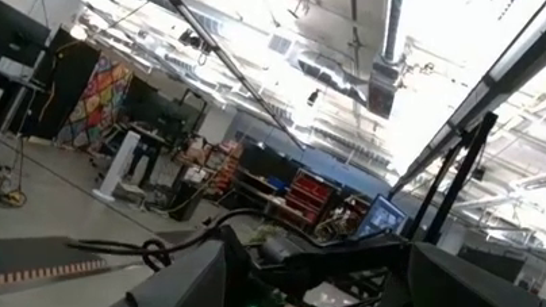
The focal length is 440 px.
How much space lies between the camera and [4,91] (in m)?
3.998

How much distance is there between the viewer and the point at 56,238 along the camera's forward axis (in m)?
3.497

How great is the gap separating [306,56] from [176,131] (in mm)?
1966

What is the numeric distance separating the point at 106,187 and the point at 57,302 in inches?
115.35

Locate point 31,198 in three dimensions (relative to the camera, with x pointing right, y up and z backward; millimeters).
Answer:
(-2278, -425, -4162)

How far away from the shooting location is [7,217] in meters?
3.438

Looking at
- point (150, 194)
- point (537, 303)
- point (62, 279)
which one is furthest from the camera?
point (150, 194)

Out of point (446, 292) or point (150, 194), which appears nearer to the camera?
point (446, 292)

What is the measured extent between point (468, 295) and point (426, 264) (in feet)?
0.055

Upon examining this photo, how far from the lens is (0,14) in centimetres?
372.9

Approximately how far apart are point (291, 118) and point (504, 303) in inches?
229.09

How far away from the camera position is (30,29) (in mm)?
3942

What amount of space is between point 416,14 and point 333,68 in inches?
75.51

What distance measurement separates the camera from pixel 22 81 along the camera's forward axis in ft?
12.956

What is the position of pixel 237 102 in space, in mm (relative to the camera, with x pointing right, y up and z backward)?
(-474, 679, -5957)

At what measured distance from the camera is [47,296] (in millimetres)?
2569

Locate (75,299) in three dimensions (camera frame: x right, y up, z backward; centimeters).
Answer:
(-123.9, -91.4, -270.1)

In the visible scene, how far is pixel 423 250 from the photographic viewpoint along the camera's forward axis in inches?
3.79

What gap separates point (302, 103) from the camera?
5804 millimetres

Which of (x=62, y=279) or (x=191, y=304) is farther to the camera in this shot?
(x=62, y=279)

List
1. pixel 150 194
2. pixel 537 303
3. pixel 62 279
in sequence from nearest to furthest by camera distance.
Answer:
1. pixel 537 303
2. pixel 62 279
3. pixel 150 194

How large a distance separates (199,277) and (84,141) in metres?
6.543
